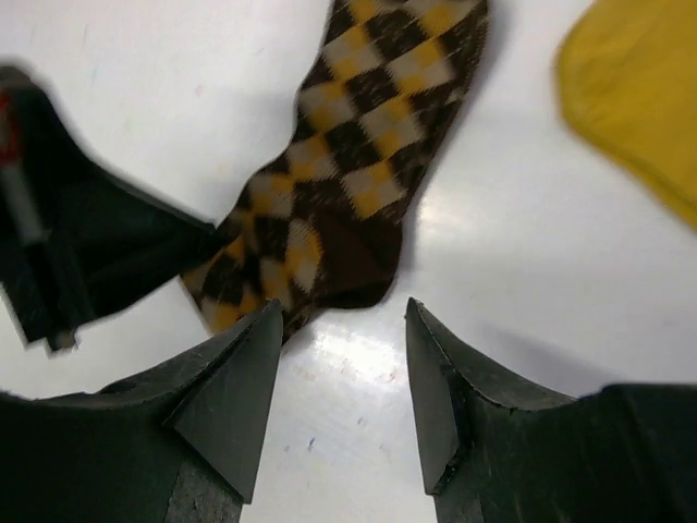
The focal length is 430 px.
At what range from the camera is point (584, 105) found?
175 millimetres

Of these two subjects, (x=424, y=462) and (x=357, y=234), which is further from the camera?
(x=357, y=234)

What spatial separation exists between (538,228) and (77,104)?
333mm

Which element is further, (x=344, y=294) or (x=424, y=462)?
(x=344, y=294)

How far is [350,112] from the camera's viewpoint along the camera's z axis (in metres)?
0.22

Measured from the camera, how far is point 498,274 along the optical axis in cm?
19.7

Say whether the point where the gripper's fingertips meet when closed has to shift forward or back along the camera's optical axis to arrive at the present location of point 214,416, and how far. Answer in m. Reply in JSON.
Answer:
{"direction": "back", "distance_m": 0.067}

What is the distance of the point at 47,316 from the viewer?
15.9 cm

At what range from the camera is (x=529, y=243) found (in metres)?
0.19

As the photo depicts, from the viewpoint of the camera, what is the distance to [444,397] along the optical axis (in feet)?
0.26

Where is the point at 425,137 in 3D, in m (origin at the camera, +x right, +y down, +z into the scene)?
(0.032, -0.057, 0.202)

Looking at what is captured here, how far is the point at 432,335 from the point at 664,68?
0.15 meters

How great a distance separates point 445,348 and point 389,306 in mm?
118

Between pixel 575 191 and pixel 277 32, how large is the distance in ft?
0.61

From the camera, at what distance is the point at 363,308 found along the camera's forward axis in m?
0.22

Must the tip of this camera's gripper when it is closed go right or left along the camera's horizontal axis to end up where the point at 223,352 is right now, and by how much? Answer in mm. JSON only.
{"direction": "left", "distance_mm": 25}

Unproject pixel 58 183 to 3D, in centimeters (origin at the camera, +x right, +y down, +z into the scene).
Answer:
(-11.1, -2.8, 15.7)

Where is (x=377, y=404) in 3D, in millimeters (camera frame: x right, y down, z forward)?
(10, 74, 218)

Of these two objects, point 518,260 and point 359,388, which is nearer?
point 518,260

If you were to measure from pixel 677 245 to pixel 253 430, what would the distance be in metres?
0.17

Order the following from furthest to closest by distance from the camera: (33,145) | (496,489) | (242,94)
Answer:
(242,94) > (33,145) > (496,489)

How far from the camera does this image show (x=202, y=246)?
0.741 ft

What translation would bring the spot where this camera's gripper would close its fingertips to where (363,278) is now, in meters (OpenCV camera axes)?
(0.008, -0.009, 0.053)

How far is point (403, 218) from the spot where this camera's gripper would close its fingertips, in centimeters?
7.9

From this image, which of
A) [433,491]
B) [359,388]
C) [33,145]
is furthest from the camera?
[359,388]

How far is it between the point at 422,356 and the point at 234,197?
0.611ft

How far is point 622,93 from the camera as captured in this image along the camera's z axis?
0.558 feet
